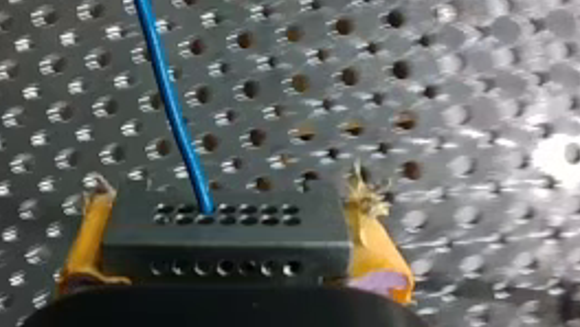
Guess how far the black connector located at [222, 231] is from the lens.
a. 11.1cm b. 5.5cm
a. 11.1cm
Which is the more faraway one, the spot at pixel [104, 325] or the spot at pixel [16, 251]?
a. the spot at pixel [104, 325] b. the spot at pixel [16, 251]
b. the spot at pixel [16, 251]
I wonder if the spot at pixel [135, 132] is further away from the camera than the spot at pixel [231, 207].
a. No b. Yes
b. Yes
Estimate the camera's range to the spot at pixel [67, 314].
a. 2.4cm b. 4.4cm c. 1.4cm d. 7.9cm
d. 7.9cm
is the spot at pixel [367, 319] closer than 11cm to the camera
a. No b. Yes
b. Yes
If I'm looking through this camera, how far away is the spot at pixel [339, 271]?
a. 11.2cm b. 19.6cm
a. 11.2cm
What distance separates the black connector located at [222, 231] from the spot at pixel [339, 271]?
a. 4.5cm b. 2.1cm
b. 2.1cm
